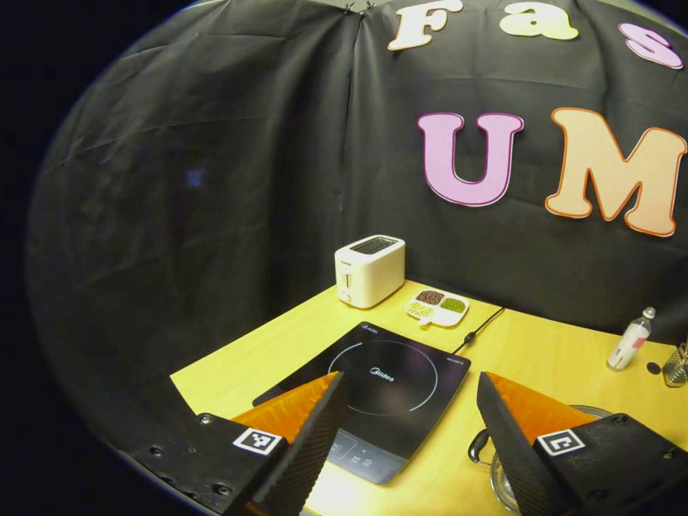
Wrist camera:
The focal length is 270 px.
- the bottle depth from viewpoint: 10.6 in
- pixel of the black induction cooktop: column 380, row 382
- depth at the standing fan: no standing fan in view
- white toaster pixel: column 370, row 269
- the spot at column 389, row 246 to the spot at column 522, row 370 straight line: 19.7 in
